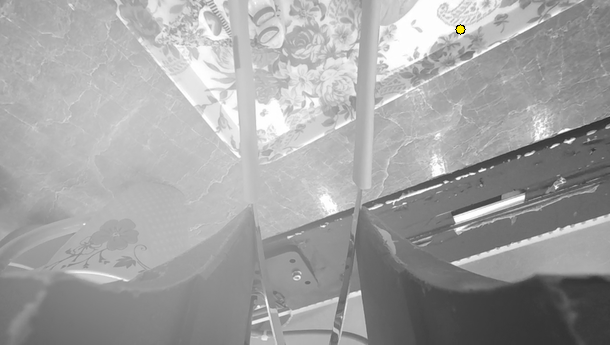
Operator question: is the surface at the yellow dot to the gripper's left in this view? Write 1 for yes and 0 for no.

0

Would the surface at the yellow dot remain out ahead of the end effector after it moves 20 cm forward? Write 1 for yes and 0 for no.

0

